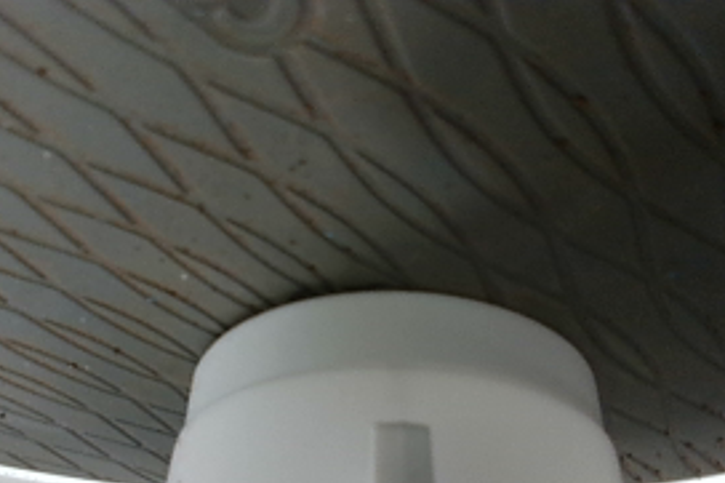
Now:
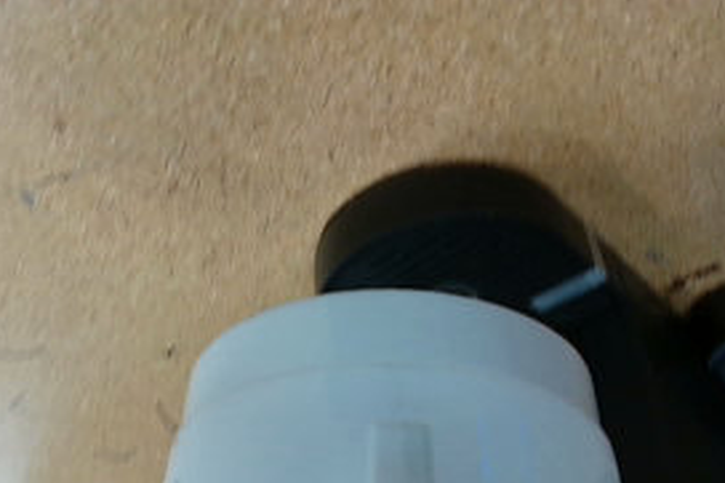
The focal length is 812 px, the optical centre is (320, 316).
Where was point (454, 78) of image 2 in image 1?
hidden
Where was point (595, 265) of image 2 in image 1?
hidden
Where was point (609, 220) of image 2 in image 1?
hidden
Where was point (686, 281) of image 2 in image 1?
hidden
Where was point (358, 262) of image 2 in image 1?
hidden
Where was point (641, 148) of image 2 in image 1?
hidden
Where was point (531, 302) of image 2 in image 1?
hidden
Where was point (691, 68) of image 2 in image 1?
hidden
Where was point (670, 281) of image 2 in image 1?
hidden
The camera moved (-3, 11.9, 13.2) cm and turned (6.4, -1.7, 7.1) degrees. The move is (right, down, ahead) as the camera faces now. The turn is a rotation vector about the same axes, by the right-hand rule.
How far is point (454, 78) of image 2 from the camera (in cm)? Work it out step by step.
Same point in image 1: hidden, so can't triangulate
Depth ≈ 30.2 cm
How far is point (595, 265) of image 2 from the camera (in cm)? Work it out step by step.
Same point in image 1: hidden, so can't triangulate
Depth ≈ 34.4 cm
